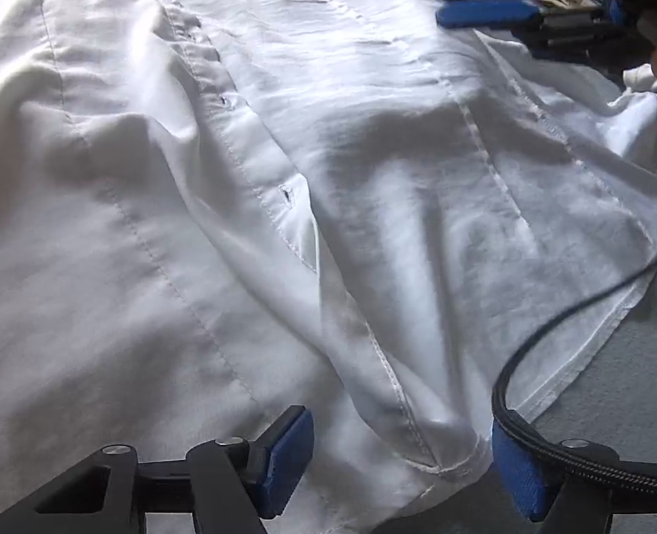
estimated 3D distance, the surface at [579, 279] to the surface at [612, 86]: 44.3 centimetres
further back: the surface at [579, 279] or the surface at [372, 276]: The surface at [579, 279]
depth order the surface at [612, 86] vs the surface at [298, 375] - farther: The surface at [612, 86]
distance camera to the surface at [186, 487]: 9.2 centimetres
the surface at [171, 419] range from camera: 15.4 centimetres
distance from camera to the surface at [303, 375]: 17.6 centimetres
